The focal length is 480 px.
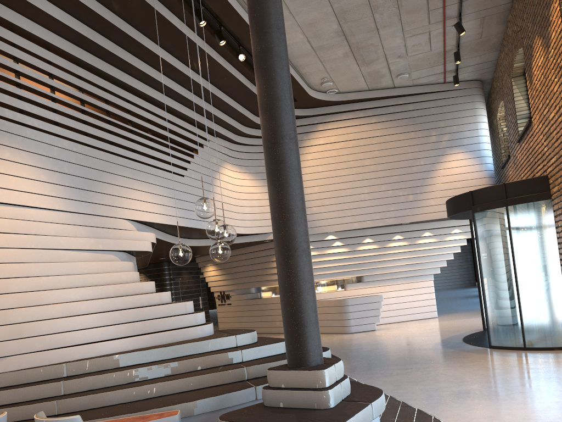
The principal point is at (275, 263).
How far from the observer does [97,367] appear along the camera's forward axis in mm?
5903

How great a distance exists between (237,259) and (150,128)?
6.81 metres

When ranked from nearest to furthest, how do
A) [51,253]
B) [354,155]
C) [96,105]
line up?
[51,253]
[96,105]
[354,155]

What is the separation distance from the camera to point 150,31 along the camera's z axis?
7729mm

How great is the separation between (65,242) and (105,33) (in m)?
3.27

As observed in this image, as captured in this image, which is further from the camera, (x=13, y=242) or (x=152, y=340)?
(x=152, y=340)

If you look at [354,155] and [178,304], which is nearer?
[178,304]

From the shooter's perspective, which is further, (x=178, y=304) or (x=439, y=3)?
(x=439, y=3)

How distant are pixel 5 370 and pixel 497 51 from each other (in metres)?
11.4

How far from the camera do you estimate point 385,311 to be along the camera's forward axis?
45.9 ft

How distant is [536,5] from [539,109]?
4.92ft

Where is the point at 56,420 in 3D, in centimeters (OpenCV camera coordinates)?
(-164, 117, 363)

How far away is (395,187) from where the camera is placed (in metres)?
12.6

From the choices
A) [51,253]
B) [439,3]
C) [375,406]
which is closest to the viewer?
[375,406]

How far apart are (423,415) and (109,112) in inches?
260

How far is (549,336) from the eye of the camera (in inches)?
304

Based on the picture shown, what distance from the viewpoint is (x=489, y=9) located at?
29.4ft

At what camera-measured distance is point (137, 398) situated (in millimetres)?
5674

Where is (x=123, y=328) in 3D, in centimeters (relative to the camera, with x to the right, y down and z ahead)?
(-201, 86, 639)

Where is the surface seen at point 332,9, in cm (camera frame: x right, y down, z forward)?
(100, -439, 838)

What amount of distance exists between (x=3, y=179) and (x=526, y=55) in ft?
27.3

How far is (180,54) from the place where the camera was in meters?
8.59

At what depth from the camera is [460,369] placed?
709 centimetres
